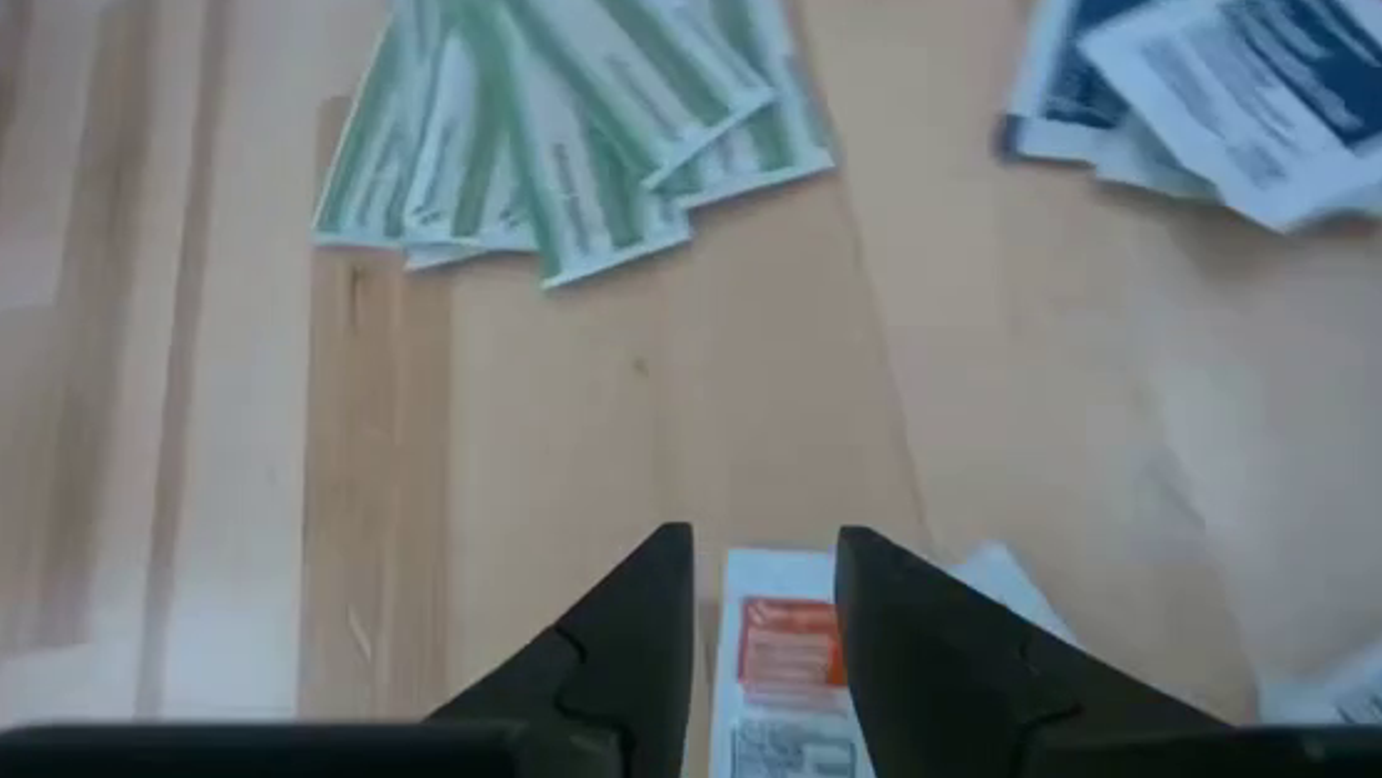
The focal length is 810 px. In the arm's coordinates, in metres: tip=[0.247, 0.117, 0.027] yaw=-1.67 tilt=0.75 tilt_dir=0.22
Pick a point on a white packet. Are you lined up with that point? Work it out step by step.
White packet: pixel (1276, 75)
Spot straight below the gripper: (812, 589)
Error right in the image ~ 0.090 m
Error up in the image ~ 0.087 m
Image right, in the arm's axes = (cos(yaw), sin(yaw)) = (cos(-1.67), sin(-1.67)) = (-0.099, -0.995)
Image up, in the arm's axes = (-sin(yaw), cos(yaw)) = (0.995, -0.099)
Move = error right * image right + error up * image up = 0.090 * (-0.099, -0.995) + 0.087 * (0.995, -0.099) = (0.078, -0.098) m
Goal = tip + move = (0.247, 0.117) + (0.078, -0.098) = (0.325, 0.019) m
Length of the move = sqrt(0.078**2 + (-0.098)**2) = 0.125 m
Lined up (within 0.02 m)? 0.125 >= 0.02, so no
